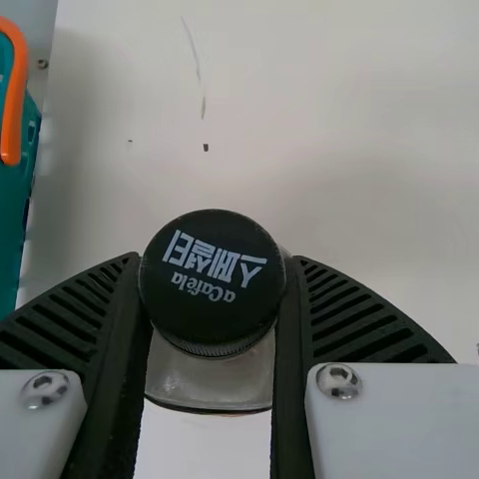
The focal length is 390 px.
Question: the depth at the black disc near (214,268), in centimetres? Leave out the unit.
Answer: 10.5

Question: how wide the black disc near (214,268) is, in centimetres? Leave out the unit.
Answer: 3.9

